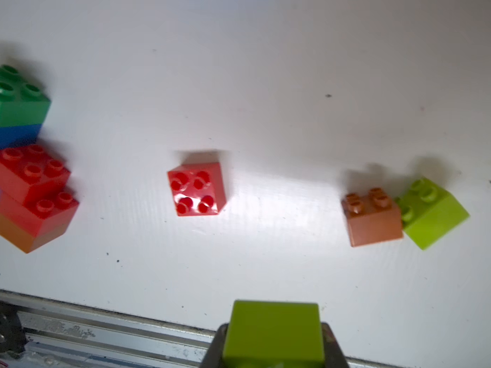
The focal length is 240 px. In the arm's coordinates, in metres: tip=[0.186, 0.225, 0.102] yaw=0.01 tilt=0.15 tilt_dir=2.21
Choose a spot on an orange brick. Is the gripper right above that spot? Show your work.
Orange brick: pixel (373, 218)
Where the gripper would land: (273, 341)
Offset right in the image ≈ 0.054 m
Offset up in the image ≈ 0.026 m
Image right, in the arm's axes = (cos(yaw), sin(yaw)) = (cos(0.01), sin(0.01)) = (1.000, 0.010)
Image up, in the arm's axes = (-sin(yaw), cos(yaw)) = (-0.010, 1.000)
Move = offset right × image right + offset up × image up = 0.054 × (1.000, 0.010) + 0.026 × (-0.010, 1.000) = (0.054, 0.027) m
Target = tip + move = (0.186, 0.225) + (0.054, 0.027) = (0.240, 0.252) m
Length of the move = √(0.054² + 0.027²) = 0.060 m
Lined up (within 0.02 m)? 0.060 ≥ 0.02, so no
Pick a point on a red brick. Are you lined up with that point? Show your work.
Red brick: pixel (196, 189)
Where the gripper would land: (273, 341)
Offset right in the image ≈ -0.060 m
Offset up in the image ≈ 0.037 m
Image right, in the arm's axes = (cos(yaw), sin(yaw)) = (cos(0.01), sin(0.01)) = (1.000, 0.010)
Image up, in the arm's axes = (-sin(yaw), cos(yaw)) = (-0.010, 1.000)
Move = offset right × image right + offset up × image up = -0.060 × (1.000, 0.010) + 0.037 × (-0.010, 1.000) = (-0.060, 0.036) m
Target = tip + move = (0.186, 0.225) + (-0.060, 0.036) = (0.126, 0.261) m
Length of the move = √((-0.060)² + 0.036²) = 0.070 m
Lined up (within 0.02 m)? 0.070 ≥ 0.02, so no
